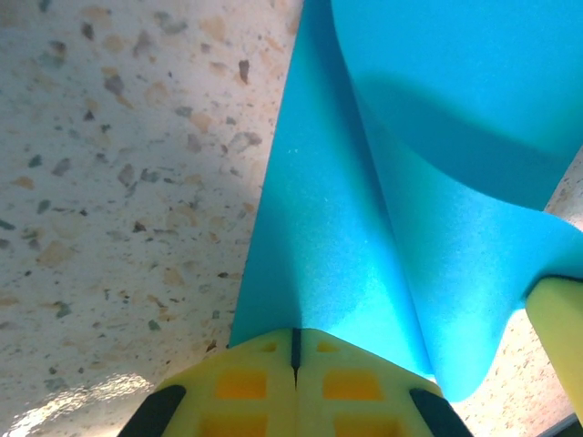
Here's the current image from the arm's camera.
Work out how far the point at (177,266) is from the camera's viewpoint. Report lengths in inches. Format: JSON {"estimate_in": 2.7}
Work out how far the point at (547,48) is from the camera's viewpoint. Report lengths in inches. Format: JSON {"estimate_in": 3.4}
Work out how far the point at (431,367) is from the camera's viewpoint. Report lengths in inches. Format: JSON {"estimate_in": 5.0}
Work out how far the point at (54,209) is from the camera's viewpoint. Report lengths in inches. Format: JSON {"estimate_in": 2.2}
Work out how far the point at (54,321) is from the camera's viewpoint. Report lengths in inches. Format: JSON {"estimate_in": 2.5}
Work out how far the point at (118,331) is from the camera's viewpoint. Report lengths in inches. Format: JSON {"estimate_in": 2.8}
I need the actual distance from the point at (547,48) to the point at (177,266), not the on-screen one. Report lengths in inches. Format: JSON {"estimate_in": 4.0}
What's the camera depth reading for the point at (511,366)? Report lengths in inches. Format: JSON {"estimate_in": 6.8}
